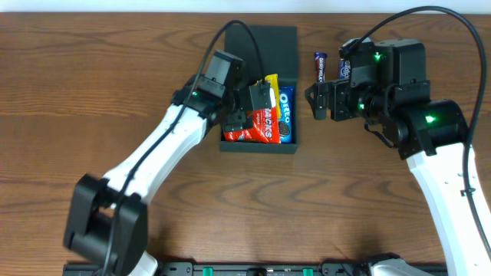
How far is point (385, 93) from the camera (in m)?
0.52
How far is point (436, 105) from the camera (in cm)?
44.1
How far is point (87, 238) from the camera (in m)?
0.45
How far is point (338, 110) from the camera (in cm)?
58.8
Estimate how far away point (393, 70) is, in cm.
47.8
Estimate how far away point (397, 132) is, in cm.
44.3
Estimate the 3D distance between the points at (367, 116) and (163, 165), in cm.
32.2
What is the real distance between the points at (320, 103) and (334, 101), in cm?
2.5
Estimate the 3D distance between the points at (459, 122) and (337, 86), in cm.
19.4
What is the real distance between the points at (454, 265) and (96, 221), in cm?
44.9
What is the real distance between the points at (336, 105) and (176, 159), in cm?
27.6
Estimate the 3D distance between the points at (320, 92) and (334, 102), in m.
0.03
